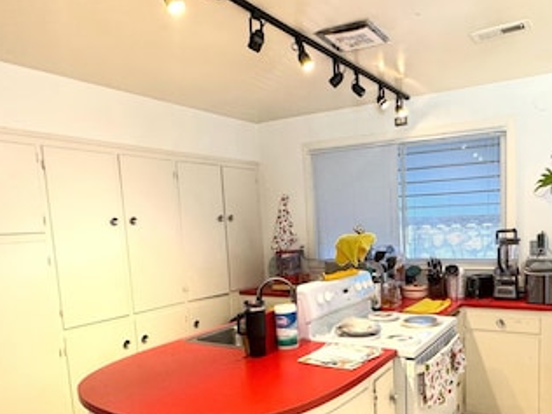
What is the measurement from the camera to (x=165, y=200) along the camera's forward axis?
11.8 ft

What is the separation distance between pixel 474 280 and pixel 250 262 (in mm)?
2073

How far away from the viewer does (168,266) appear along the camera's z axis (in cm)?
354

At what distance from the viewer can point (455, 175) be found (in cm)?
346

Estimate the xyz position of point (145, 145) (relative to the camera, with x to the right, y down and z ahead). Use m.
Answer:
(-0.89, -0.40, 3.54)

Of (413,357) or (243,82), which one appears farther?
(243,82)

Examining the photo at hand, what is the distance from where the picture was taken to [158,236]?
350 centimetres

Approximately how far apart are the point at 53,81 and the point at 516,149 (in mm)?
3096

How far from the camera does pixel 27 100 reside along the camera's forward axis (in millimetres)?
2991

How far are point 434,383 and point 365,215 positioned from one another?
2093 millimetres

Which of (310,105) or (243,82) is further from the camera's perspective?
(310,105)

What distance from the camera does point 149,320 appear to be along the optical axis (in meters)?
3.38

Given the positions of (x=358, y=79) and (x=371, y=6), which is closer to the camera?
(x=371, y=6)

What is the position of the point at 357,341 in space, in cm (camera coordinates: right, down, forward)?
(41, 66, 206)

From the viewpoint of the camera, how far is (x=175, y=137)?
374 cm

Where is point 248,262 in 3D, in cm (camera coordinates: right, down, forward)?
(-21, 55, 421)

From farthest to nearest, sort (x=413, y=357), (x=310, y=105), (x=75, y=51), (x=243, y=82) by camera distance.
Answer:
(x=310, y=105)
(x=243, y=82)
(x=75, y=51)
(x=413, y=357)

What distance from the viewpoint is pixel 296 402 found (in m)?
1.38

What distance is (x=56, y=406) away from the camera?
112 inches

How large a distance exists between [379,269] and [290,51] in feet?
5.09

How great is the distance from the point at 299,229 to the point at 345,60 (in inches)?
72.0

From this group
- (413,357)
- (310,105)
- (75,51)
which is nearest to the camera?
(413,357)

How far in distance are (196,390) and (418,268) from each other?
7.35 feet
